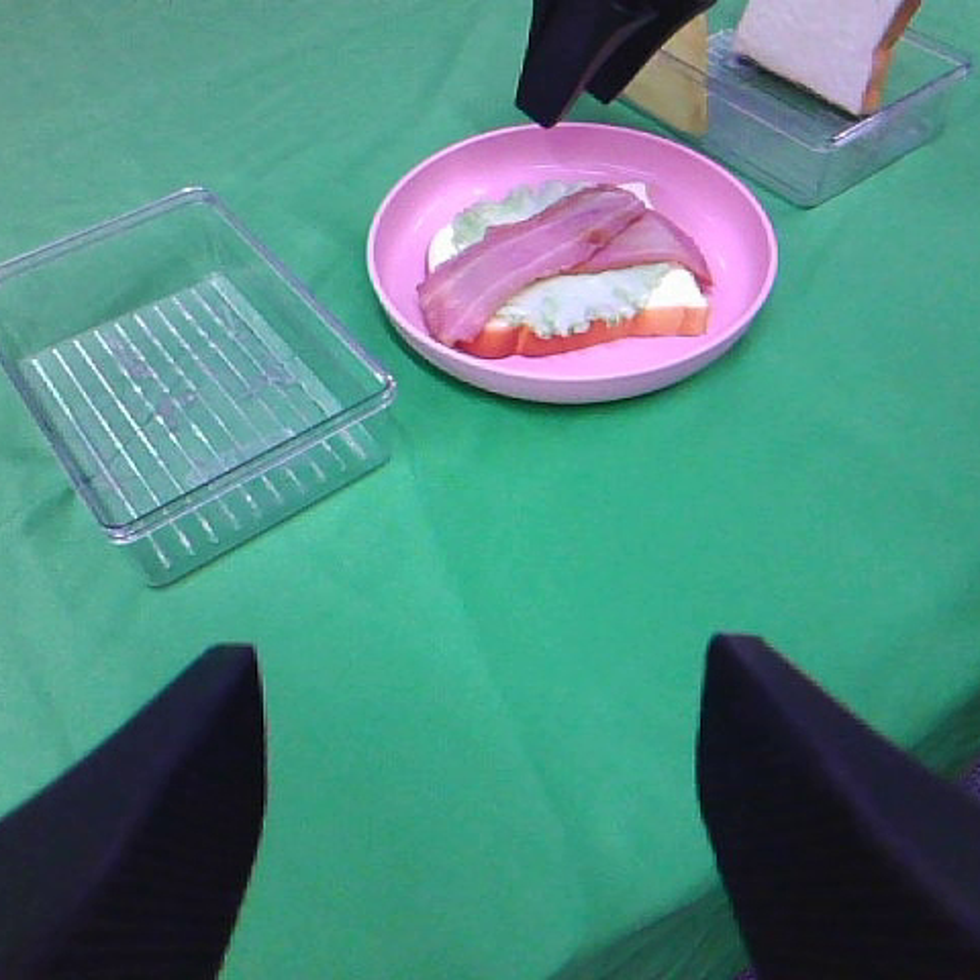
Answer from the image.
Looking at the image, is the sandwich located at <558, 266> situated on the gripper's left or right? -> Should be right.
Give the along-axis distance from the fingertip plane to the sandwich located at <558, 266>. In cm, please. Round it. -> About 41 centimetres, forward only.
